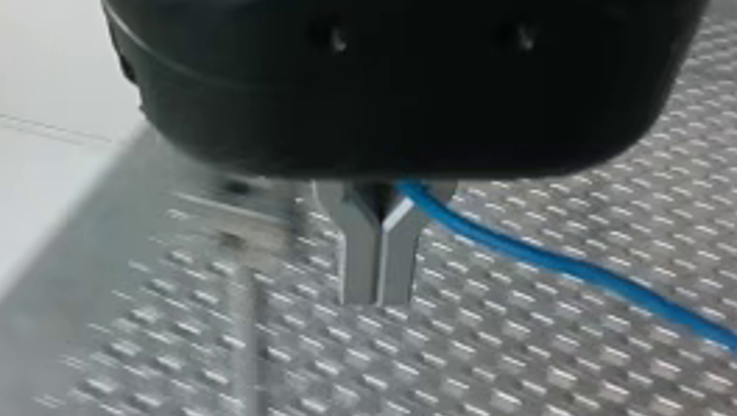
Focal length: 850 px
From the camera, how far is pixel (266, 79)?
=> About 3.3 inches.
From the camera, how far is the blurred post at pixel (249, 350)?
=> About 10.3 inches.
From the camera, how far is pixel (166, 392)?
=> About 12.8 inches.
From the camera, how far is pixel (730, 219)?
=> About 17.5 inches.
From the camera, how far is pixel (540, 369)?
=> About 13.8 inches.
